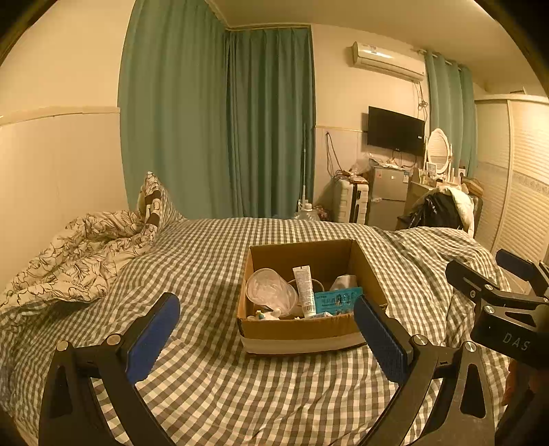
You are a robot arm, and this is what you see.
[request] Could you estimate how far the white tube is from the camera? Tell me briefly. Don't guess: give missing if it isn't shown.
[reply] Roughly 0.37 m.
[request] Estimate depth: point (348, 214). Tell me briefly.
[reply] About 1.86 m from the camera.
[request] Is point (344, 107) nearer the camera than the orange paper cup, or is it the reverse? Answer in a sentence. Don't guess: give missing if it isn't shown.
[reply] missing
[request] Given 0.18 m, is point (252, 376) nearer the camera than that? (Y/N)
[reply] N.
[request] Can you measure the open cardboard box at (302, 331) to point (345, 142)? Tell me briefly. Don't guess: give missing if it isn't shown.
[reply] Roughly 2.21 m in a straight line.
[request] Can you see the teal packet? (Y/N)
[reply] Y.
